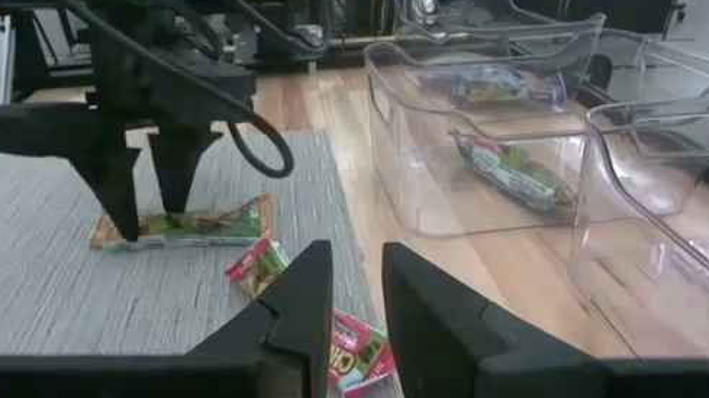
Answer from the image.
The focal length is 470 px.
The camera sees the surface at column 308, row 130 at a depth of 53 cm.
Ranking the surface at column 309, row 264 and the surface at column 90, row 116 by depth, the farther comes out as the surface at column 90, row 116.
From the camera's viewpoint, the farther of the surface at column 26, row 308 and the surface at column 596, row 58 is the surface at column 596, row 58.
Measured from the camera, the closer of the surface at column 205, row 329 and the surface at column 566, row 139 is the surface at column 205, row 329.
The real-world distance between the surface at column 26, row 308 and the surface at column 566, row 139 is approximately 38 cm.
